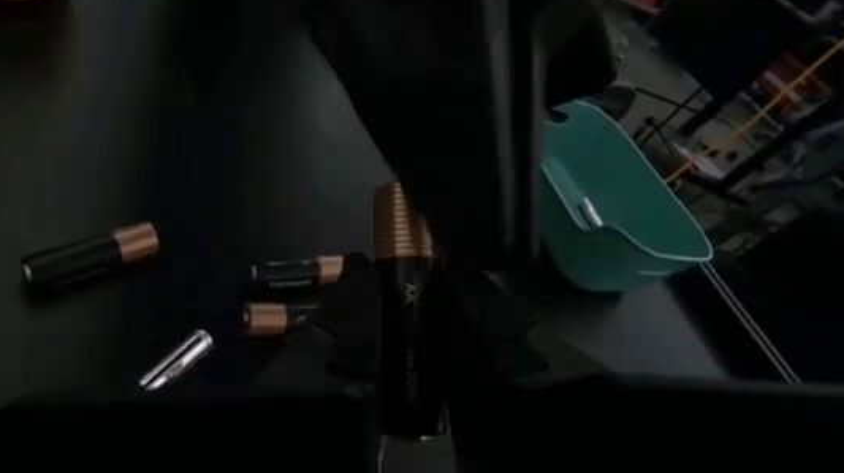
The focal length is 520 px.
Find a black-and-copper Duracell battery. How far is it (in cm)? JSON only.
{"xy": [73, 261], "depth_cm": 20.0}
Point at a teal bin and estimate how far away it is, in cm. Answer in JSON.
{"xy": [597, 174], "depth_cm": 43.2}
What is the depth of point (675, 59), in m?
3.374
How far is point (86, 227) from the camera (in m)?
0.219
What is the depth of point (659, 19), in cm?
347.7
